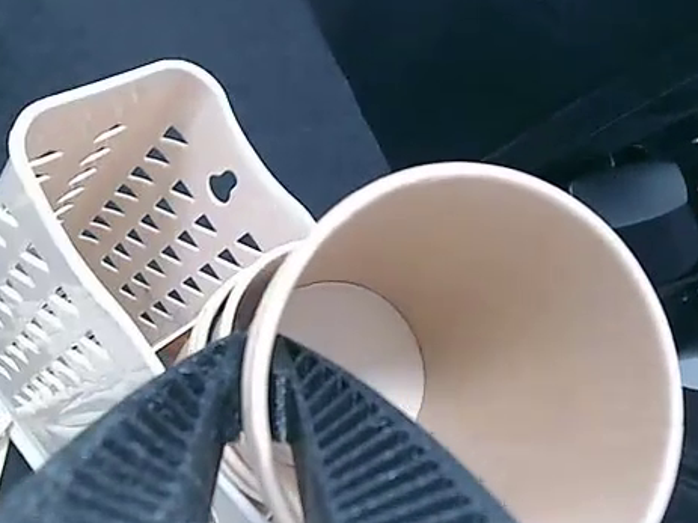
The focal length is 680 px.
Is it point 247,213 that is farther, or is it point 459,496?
point 247,213

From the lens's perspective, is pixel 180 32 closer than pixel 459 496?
No

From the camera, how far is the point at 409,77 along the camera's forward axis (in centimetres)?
61.4

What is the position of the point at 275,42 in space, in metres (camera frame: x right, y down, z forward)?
(-0.048, -0.144, 0.442)

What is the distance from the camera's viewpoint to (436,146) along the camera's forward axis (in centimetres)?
63.3

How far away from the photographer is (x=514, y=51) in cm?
55.5

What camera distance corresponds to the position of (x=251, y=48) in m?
0.430

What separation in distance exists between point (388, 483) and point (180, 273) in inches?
8.69

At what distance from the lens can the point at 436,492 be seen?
9.4 centimetres

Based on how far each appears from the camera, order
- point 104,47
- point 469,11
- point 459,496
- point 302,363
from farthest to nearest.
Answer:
1. point 469,11
2. point 104,47
3. point 302,363
4. point 459,496

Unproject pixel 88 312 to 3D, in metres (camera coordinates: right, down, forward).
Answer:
(-0.075, 0.015, 0.193)

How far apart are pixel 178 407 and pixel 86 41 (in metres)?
0.323

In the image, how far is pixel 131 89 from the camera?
0.710ft

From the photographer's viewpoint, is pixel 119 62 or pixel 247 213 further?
pixel 119 62

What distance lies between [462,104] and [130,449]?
1.792ft

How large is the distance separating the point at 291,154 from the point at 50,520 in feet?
1.162

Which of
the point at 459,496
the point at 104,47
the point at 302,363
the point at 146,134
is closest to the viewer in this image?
the point at 459,496

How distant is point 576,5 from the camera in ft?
1.689

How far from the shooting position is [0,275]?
0.721 ft

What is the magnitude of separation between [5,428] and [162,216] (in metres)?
0.115

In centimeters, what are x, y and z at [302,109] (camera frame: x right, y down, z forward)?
(-3.0, -9.9, 43.8)

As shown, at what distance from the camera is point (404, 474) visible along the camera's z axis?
0.316ft

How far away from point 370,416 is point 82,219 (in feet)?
0.731
